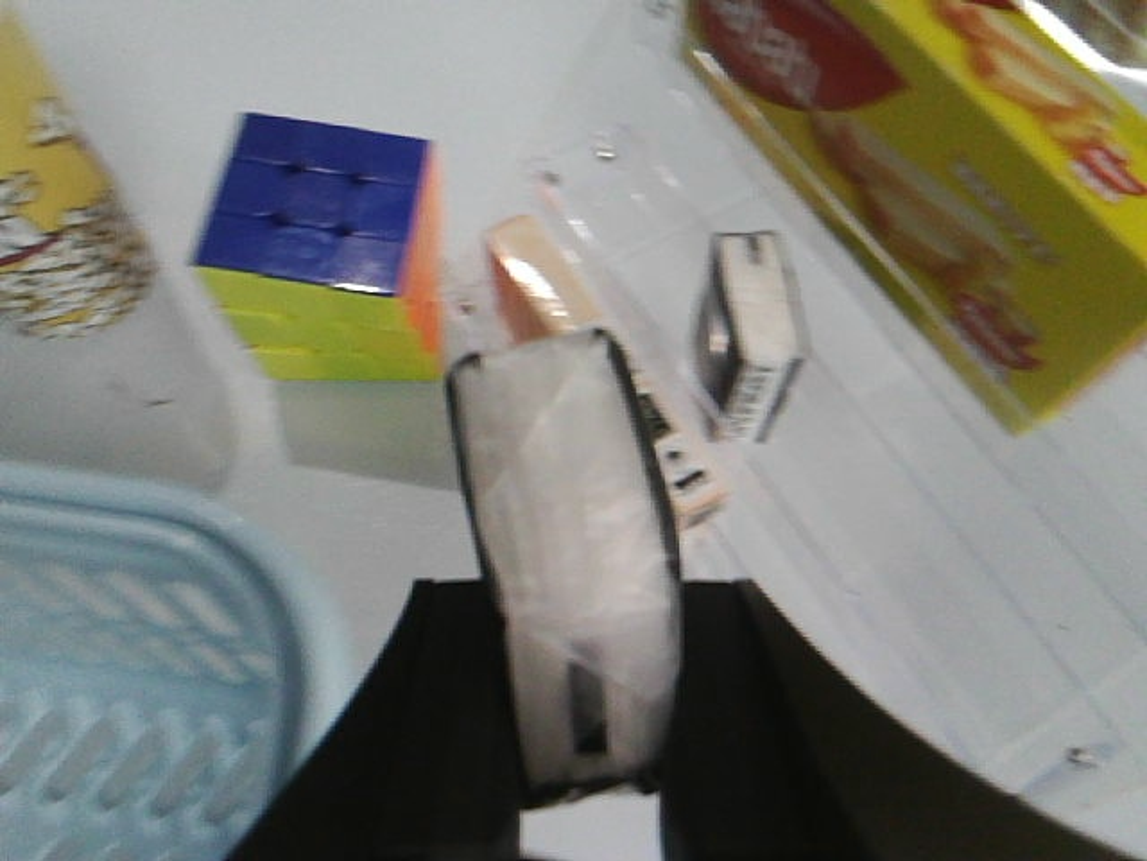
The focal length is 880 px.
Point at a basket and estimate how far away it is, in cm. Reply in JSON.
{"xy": [124, 646], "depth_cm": 32.9}
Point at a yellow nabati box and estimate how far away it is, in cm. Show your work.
Position in the image: (932, 162)
Endpoints: (839, 238), (1057, 44)
Size in pixels = √((1057 - 839)² + (238 - 44)²) = 292 px
Real size ≈ 9.1 cm
Distance = focal length · real size / size in pixels = 880 · 9.1 / 292 = 27.4 cm
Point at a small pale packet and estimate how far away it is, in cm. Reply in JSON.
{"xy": [748, 330], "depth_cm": 30.8}
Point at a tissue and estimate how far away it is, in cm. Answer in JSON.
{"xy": [569, 537], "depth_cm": 9.3}
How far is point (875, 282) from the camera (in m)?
0.32
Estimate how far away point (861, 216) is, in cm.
30.9
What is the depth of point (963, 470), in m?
0.46
